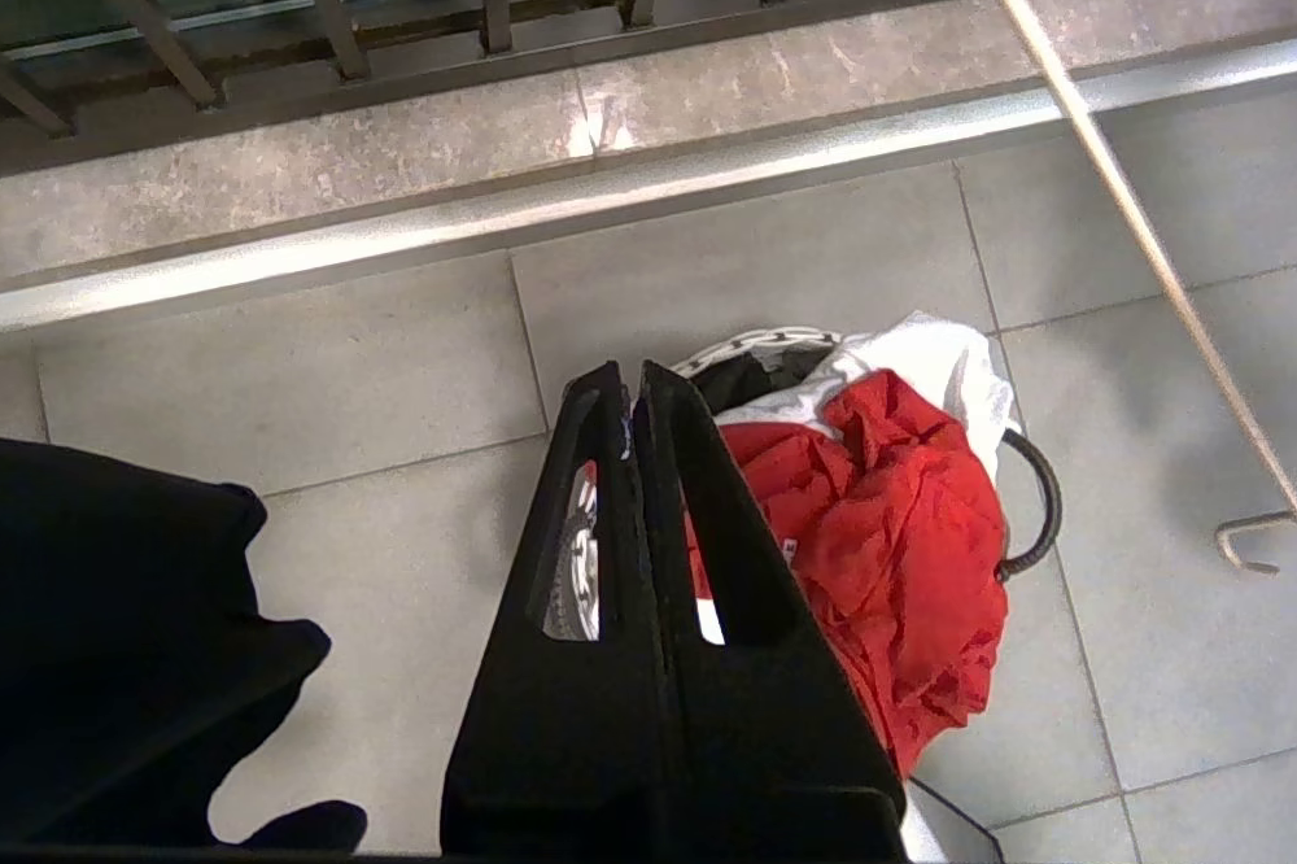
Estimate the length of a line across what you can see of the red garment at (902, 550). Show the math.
Real size ≈ 29.4 cm
Endpoints: (828, 402), (983, 709)
Apparent size = √((983 − 828)² + (709 − 402)²) = 344 px
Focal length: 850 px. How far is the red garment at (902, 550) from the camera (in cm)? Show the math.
Distance from the camera = focal length × real size / apparent size = 850 × 29.4 / 344 = 72.6 cm
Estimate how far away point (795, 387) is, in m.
0.75
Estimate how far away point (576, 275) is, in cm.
108.5
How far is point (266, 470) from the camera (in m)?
1.05
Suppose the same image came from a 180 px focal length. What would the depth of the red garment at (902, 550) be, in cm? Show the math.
Distance from the camera = focal length × real size / apparent size = 180 × 29.4 / 344 = 15.4 cm
